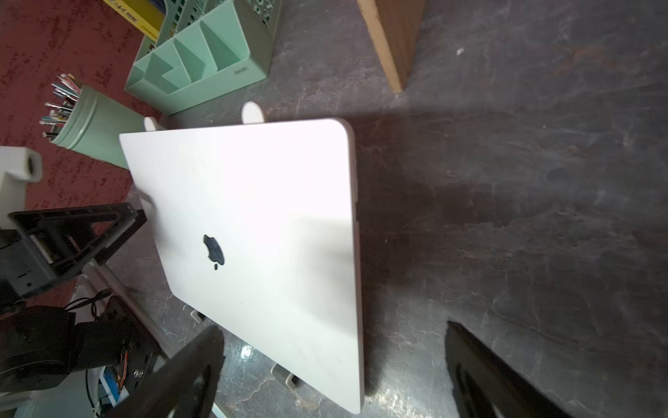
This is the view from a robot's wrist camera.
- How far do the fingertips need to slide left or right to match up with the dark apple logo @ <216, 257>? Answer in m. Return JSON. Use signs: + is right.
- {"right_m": -0.113}
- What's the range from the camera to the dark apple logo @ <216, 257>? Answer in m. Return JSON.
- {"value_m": 0.230}
